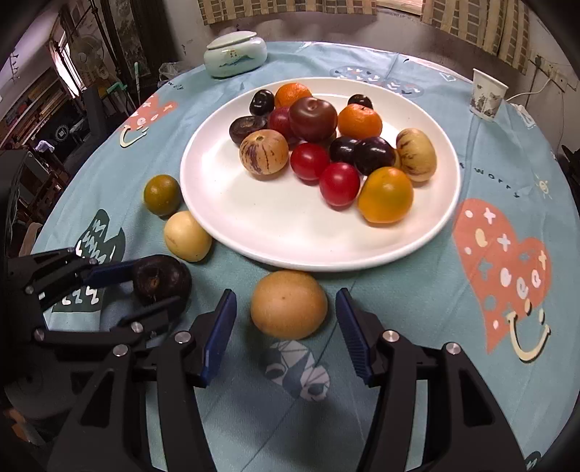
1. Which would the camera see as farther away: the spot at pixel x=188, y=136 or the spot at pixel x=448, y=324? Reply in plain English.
Probably the spot at pixel x=188, y=136.
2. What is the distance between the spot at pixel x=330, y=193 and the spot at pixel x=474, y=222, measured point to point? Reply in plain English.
It's about 14.1 cm.
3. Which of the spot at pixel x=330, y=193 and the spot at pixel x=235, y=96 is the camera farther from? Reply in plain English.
I think the spot at pixel x=235, y=96.
